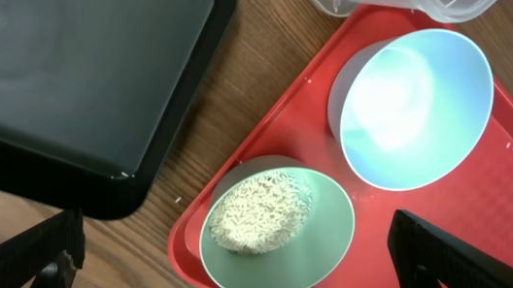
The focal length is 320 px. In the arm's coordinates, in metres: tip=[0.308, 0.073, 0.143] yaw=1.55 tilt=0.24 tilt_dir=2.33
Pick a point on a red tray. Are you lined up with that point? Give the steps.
Red tray: at (485, 204)
Spot straight below the gripper: (203, 100)
Error right in the image ≈ 0.288 m
Error up in the image ≈ -0.119 m
Image right, in the arm's axes = (cos(yaw), sin(yaw)) = (cos(1.55), sin(1.55)) = (0.021, 1.000)
Image up, in the arm's axes = (-sin(yaw), cos(yaw)) = (-1.000, 0.021)
Move = error right × image right + error up × image up = 0.288 × (0.021, 1.000) + (-0.119) × (-1.000, 0.021) = (0.125, 0.286) m
New position = tip + move = (0.308, 0.073) + (0.125, 0.286) = (0.433, 0.359) m
Length of the move = √(0.125² + 0.286²) = 0.312 m
Lined up (within 0.02 m)? 0.312 ≥ 0.02, so no
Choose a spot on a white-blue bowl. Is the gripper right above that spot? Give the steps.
White-blue bowl: at (411, 97)
Spot straight below the gripper: (203, 100)
Error right in the image ≈ 0.175 m
Error up in the image ≈ 0.000 m
Image right, in the arm's axes = (cos(yaw), sin(yaw)) = (cos(1.55), sin(1.55)) = (0.021, 1.000)
Image up, in the arm's axes = (-sin(yaw), cos(yaw)) = (-1.000, 0.021)
Move = error right × image right + error up × image up = 0.175 × (0.021, 1.000) + 0.000 × (-1.000, 0.021) = (0.004, 0.175) m
New position = tip + move = (0.308, 0.073) + (0.004, 0.175) = (0.312, 0.248) m
Length of the move = √(0.004² + 0.175²) = 0.175 m
Lined up (within 0.02 m)? 0.175 ≥ 0.02, so no
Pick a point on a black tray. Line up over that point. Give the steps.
Black tray: at (77, 24)
Spot straight below the gripper: (203, 100)
Error right in the image ≈ -0.083 m
Error up in the image ≈ 0.056 m
Image right, in the arm's axes = (cos(yaw), sin(yaw)) = (cos(1.55), sin(1.55)) = (0.021, 1.000)
Image up, in the arm's axes = (-sin(yaw), cos(yaw)) = (-1.000, 0.021)
Move = error right × image right + error up × image up = -0.083 × (0.021, 1.000) + 0.056 × (-1.000, 0.021) = (-0.058, -0.082) m
New position = tip + move = (0.308, 0.073) + (-0.058, -0.082) = (0.250, -0.009) m
Length of the move = √((-0.058)² + (-0.082)²) = 0.100 m
Lined up already (within 0.02 m)? 0.100 ≥ 0.02, so no
